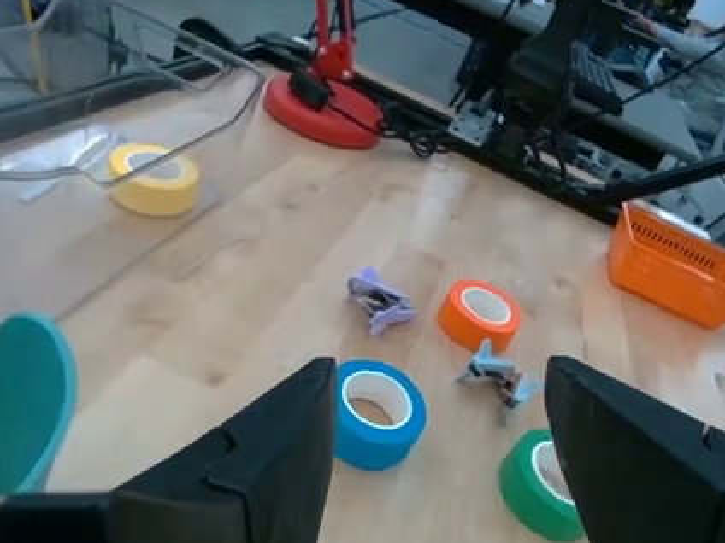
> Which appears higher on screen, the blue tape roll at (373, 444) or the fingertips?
The fingertips
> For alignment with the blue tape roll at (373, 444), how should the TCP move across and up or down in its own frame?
Left by 1.8 centimetres; down by 13.0 centimetres
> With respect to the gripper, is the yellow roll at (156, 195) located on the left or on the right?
Left
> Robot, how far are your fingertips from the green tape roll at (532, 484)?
23.7 centimetres
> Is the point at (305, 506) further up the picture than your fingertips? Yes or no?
No
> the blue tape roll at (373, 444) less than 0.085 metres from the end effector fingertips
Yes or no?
No
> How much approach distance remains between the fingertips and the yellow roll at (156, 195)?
30.4 centimetres
